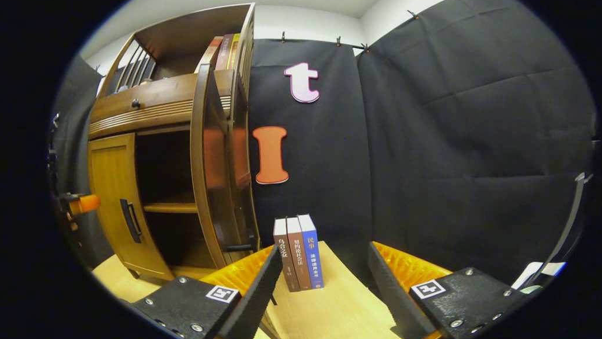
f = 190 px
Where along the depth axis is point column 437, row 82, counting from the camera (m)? 0.557 meters.
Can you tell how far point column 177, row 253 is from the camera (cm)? 65.2 centimeters.
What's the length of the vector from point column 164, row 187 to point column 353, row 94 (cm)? 120.0 centimeters.
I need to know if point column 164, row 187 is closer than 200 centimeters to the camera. Yes.
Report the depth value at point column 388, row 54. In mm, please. 833 millimeters.
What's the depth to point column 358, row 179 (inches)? 40.5 inches.
